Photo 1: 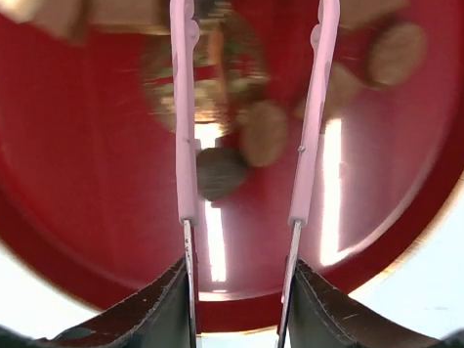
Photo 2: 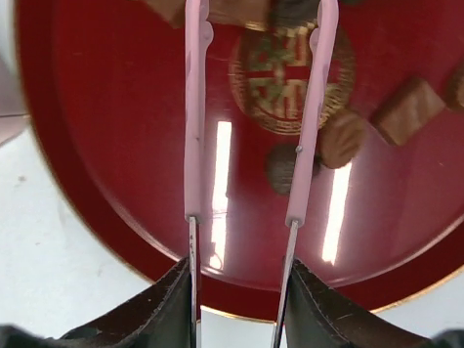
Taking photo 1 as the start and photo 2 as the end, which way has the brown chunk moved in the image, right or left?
Right.
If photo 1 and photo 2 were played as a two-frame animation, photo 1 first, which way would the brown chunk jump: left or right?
Right.
